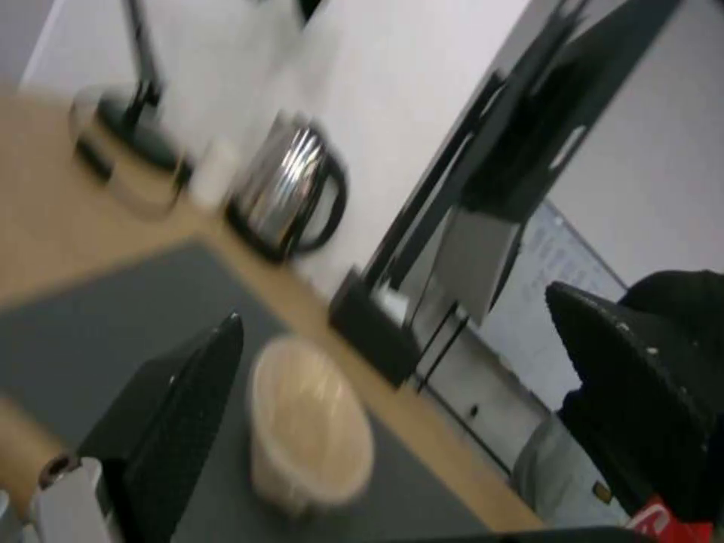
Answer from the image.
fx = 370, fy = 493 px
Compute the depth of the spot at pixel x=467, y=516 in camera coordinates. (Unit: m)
0.637 m.

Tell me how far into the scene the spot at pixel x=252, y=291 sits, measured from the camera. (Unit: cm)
62.4 cm.

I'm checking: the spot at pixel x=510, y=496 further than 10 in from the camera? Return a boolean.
True

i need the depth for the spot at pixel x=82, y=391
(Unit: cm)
27.7 cm.

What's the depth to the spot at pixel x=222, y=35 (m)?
0.807 m.

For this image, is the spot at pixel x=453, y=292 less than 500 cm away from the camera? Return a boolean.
True

